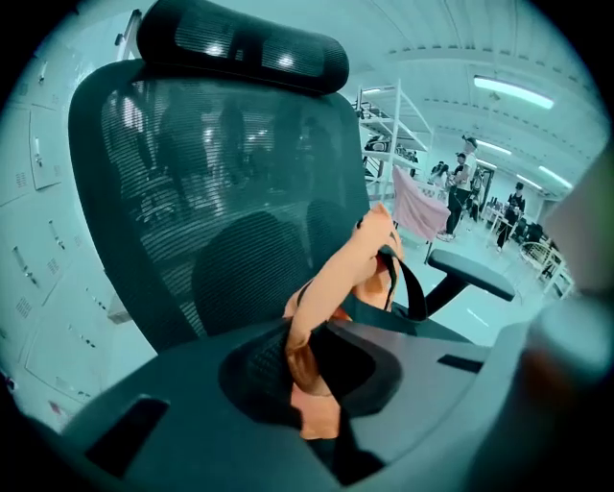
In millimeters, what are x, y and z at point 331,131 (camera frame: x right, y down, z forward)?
(51, -232, 246)

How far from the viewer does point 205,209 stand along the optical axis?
5.34 inches

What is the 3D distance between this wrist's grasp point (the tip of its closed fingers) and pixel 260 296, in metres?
0.097

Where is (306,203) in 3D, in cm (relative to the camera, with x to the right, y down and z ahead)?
(0.0, -6.6, 21.9)

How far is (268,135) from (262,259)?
17.3 cm

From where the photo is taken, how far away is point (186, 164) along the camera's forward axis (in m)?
0.116

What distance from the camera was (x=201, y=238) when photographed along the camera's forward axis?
13.5 centimetres

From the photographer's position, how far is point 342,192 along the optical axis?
27.1 cm

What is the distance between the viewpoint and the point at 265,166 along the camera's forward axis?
0.174m

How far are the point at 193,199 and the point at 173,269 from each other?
0.076 metres

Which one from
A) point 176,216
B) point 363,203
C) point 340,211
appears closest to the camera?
point 176,216

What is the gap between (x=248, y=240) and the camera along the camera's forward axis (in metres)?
0.168

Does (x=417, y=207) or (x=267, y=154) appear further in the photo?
(x=417, y=207)

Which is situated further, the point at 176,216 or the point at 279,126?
the point at 279,126

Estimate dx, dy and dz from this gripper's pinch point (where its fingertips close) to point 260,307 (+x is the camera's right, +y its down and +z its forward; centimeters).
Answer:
(-6.9, 2.8, 6.9)

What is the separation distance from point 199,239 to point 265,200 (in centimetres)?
9.2

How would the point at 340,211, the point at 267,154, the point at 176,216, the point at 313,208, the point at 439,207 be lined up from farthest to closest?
the point at 439,207, the point at 340,211, the point at 313,208, the point at 267,154, the point at 176,216

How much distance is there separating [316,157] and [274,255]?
0.181 meters

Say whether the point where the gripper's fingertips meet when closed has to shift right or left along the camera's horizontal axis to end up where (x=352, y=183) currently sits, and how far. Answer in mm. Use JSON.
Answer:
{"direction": "right", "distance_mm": 91}

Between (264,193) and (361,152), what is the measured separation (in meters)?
0.277

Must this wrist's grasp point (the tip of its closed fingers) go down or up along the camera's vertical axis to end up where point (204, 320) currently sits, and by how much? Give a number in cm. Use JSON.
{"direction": "down", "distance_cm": 3.2}

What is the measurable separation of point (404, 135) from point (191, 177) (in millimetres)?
2796

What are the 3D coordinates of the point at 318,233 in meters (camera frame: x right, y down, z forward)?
(0.019, -0.020, 0.234)

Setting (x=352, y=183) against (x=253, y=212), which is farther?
(x=352, y=183)

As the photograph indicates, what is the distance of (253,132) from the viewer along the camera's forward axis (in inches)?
6.21

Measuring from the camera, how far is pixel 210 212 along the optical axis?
13.9cm

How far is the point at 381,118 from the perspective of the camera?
52.86 inches
